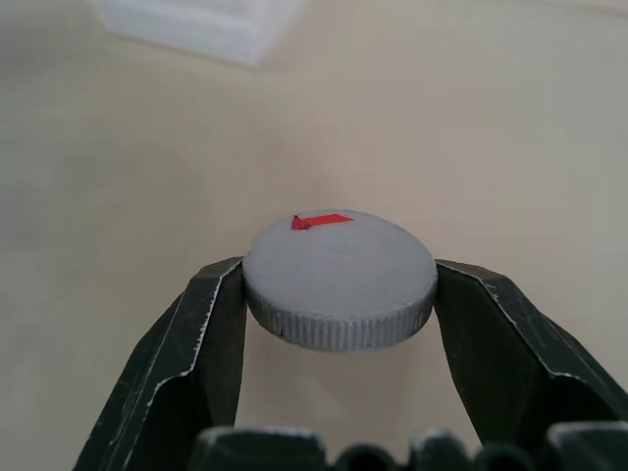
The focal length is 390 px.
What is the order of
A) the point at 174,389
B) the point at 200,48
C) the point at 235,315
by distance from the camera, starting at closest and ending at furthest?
1. the point at 174,389
2. the point at 235,315
3. the point at 200,48

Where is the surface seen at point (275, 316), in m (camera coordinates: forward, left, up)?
(0.079, 0.007, -0.017)

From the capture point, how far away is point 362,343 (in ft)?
0.247

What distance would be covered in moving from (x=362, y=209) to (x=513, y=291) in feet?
0.234

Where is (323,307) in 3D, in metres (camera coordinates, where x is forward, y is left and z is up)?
(0.077, -0.003, -0.015)

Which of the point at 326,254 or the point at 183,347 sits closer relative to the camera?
the point at 183,347

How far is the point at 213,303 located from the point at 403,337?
3.9 cm

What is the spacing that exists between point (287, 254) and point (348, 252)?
0.015 m

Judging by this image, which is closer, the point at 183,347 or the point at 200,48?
the point at 183,347

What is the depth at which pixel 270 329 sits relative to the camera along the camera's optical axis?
0.081 meters

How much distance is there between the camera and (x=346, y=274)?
0.286ft

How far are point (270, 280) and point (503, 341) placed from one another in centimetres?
4.7

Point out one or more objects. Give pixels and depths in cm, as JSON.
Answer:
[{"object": "lid", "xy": [340, 278], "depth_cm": 8.6}]

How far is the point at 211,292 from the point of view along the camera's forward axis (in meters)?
0.073

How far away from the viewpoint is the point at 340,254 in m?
0.094

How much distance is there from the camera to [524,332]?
0.062m

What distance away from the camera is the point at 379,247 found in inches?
3.82

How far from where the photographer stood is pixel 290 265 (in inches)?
3.57
